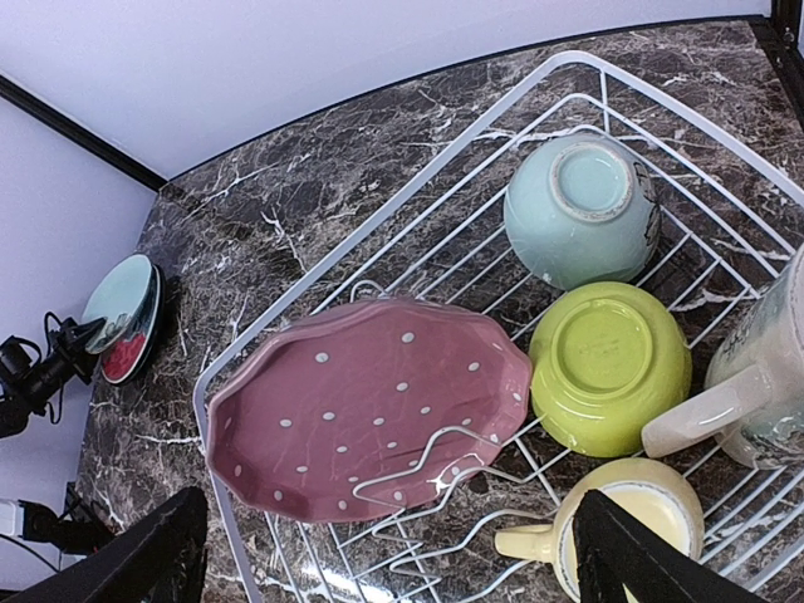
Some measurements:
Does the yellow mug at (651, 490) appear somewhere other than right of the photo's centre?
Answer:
No
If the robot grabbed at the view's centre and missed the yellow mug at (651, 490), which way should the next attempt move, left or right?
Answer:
Right
